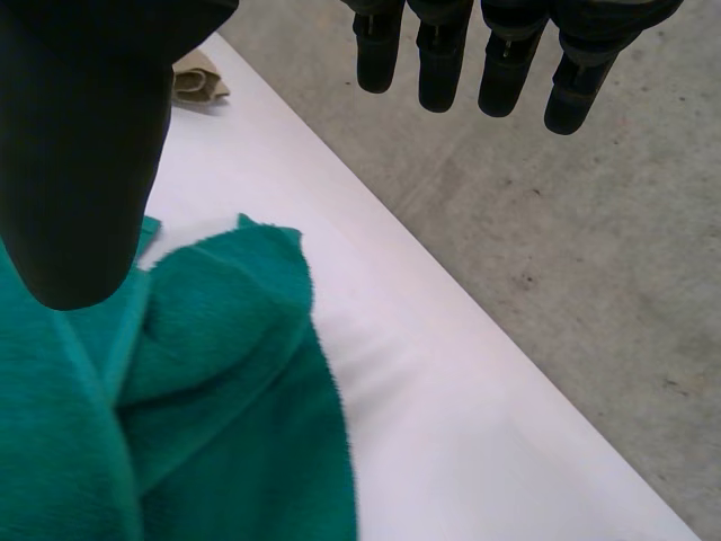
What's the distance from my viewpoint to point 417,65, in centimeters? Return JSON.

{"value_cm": 65.8}

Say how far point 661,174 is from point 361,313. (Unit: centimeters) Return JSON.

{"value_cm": 39.3}

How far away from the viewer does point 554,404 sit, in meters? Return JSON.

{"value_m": 0.552}

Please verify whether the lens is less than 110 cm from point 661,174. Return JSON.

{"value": true}

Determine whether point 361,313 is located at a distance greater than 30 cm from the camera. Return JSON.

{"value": true}

